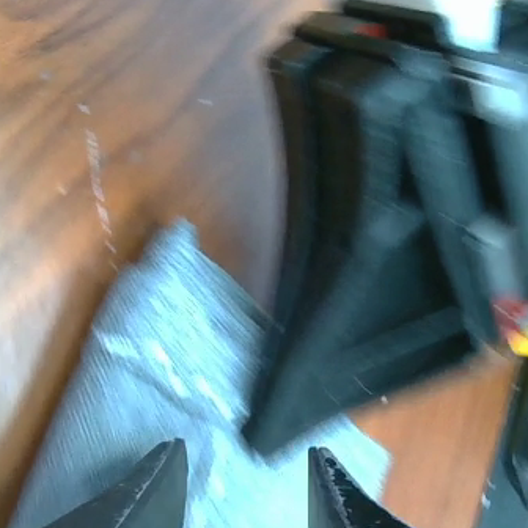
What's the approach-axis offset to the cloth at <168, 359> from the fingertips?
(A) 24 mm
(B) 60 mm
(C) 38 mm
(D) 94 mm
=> C
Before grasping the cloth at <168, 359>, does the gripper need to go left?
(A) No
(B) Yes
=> B
